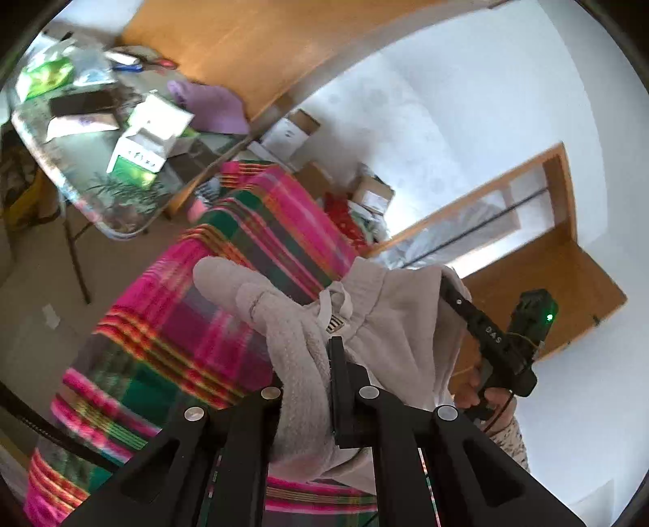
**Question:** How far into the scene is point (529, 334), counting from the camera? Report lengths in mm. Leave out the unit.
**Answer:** 210

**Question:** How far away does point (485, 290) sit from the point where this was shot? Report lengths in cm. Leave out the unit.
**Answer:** 165.8

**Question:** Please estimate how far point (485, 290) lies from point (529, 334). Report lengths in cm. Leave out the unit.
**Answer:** 177.5

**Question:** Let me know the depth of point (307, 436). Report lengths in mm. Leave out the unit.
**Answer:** 74

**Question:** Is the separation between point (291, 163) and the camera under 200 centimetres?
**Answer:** Yes.

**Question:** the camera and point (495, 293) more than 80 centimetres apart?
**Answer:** Yes.

